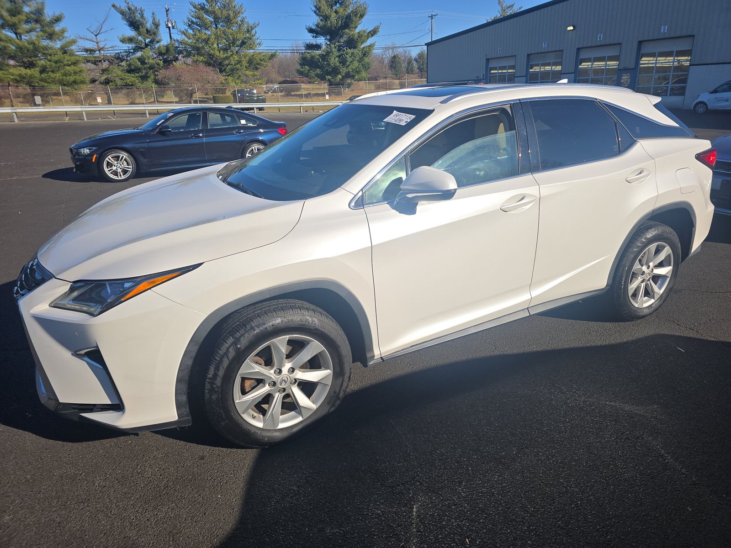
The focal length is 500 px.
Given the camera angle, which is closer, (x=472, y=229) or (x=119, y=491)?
(x=119, y=491)

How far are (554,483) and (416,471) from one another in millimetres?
680

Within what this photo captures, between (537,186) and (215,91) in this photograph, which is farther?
(215,91)

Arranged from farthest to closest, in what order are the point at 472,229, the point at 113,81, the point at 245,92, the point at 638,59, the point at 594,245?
the point at 113,81, the point at 245,92, the point at 638,59, the point at 594,245, the point at 472,229

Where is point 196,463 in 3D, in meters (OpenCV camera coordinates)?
(-0.90, 1.01, 2.66)

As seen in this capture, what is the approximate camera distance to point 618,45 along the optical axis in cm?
2952

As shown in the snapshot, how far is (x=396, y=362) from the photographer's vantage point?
3.65 metres

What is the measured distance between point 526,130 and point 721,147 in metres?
4.50

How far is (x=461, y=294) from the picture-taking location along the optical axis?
3.05 meters

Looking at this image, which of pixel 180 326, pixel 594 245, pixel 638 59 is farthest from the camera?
pixel 638 59

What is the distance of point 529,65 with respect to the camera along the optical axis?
3616 cm

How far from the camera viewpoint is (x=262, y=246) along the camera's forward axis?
249 centimetres

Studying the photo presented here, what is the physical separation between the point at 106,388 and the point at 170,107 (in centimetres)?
3393

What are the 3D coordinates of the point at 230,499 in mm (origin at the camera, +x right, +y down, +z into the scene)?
(-653, 1092, 2424)

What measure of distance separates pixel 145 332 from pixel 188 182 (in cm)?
165

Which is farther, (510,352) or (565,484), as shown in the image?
(510,352)

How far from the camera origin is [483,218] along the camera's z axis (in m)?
3.01

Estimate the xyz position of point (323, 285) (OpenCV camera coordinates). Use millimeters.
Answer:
(-219, 58, 2604)

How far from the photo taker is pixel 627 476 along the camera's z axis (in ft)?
8.22

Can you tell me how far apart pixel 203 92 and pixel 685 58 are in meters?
31.5

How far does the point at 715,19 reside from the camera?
2470 centimetres

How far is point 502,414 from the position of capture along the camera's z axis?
2994 millimetres

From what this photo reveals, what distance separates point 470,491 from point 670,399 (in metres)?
1.55
